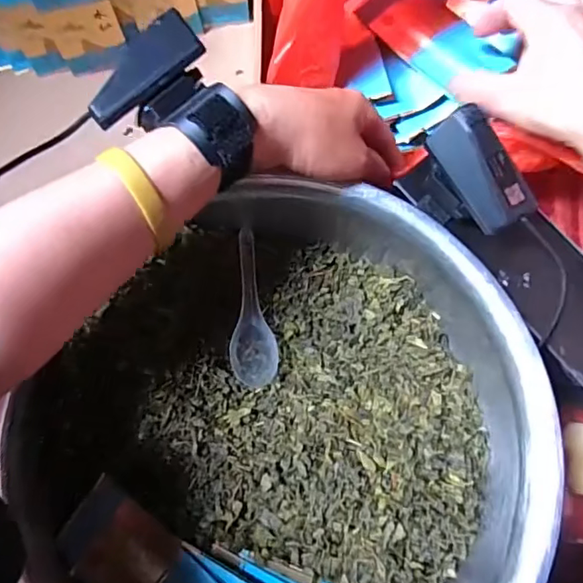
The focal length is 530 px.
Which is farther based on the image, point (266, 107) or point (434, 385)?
point (434, 385)

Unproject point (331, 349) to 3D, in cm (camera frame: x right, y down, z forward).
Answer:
(2.7, 4.2, 37.8)

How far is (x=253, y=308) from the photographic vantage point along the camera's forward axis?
0.39m

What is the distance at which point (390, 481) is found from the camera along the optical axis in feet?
1.05

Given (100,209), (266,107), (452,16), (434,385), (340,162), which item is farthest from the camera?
(452,16)

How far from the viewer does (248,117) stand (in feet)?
0.91

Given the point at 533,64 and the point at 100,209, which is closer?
the point at 100,209

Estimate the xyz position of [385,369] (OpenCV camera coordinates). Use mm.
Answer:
(63, 54, 363)

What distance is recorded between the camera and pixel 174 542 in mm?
313

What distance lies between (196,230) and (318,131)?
113mm

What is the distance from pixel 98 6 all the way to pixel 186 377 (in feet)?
1.00

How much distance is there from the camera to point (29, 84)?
482 mm

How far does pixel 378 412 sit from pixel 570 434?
0.558 ft

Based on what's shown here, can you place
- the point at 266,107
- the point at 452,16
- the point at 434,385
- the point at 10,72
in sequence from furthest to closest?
the point at 10,72 → the point at 452,16 → the point at 434,385 → the point at 266,107

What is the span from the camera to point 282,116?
0.29 m

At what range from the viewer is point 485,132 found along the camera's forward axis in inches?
12.10

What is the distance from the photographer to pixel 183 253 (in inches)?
14.13

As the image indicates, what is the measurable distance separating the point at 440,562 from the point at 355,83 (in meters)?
0.35

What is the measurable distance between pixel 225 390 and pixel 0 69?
0.37 metres

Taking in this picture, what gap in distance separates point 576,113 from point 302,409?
0.796ft

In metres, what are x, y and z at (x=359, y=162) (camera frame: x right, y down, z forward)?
(0.040, -0.078, 0.322)

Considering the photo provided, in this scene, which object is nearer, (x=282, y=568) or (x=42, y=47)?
(x=282, y=568)

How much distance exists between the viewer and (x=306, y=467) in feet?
1.04
